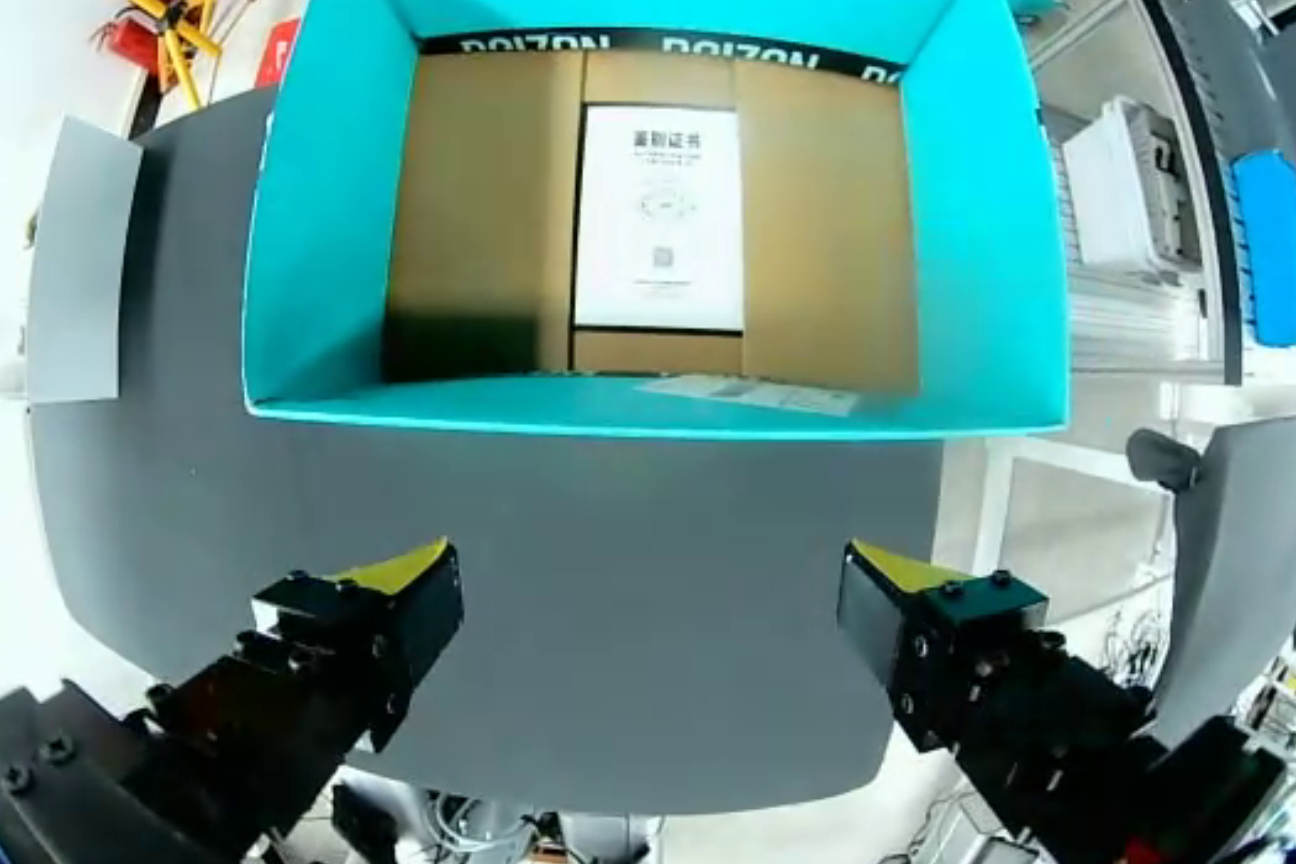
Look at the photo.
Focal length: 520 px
From the camera's point of view, which is nearer: the teal box or the paper card?
=> teal box
Is the paper card more than 30 centimeters wide, edge to edge?
=> no
What is the true 3D distance from the paper card near (657, 218) to the teal box near (334, 156) (cm)? Digits only.
=> 21.8
